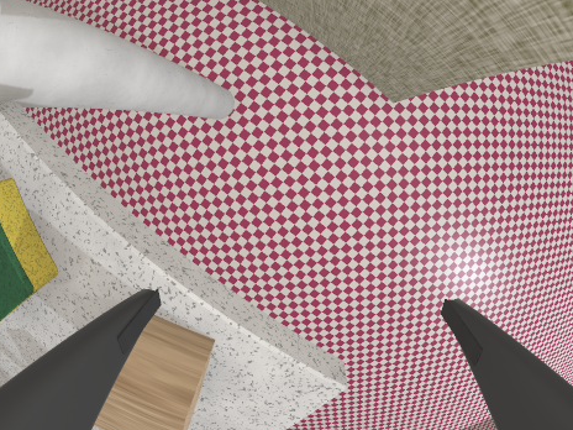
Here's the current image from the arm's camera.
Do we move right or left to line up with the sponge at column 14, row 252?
left
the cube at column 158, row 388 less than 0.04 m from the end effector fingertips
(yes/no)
no
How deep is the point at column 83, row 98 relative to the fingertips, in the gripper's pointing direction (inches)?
roughly 6.1 in
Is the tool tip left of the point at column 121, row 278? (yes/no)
no
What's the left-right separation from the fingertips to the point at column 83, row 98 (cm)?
left 21.5 cm
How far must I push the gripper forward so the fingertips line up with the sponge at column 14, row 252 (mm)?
roughly 17 mm
